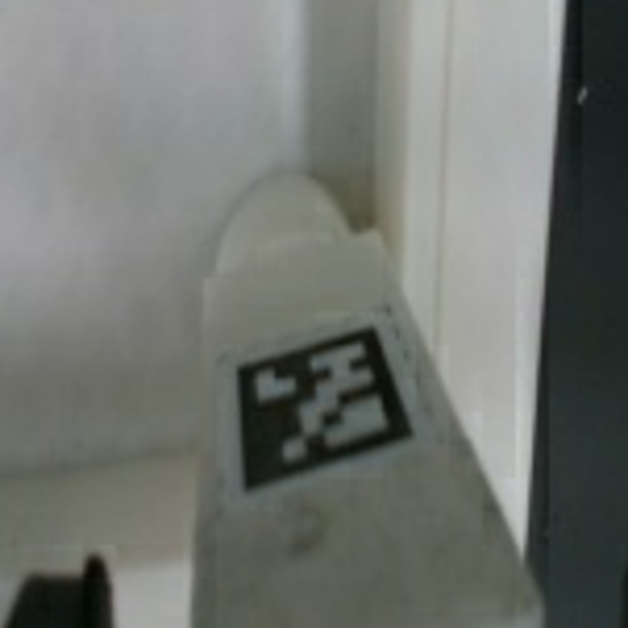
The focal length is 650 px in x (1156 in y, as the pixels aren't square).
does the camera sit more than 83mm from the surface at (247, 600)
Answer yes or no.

No

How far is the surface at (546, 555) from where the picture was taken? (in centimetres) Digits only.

17.5

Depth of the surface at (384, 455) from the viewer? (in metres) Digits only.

0.076

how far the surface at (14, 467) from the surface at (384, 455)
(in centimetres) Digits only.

10.0

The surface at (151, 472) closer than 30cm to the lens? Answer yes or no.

Yes

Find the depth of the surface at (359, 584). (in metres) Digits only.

0.065

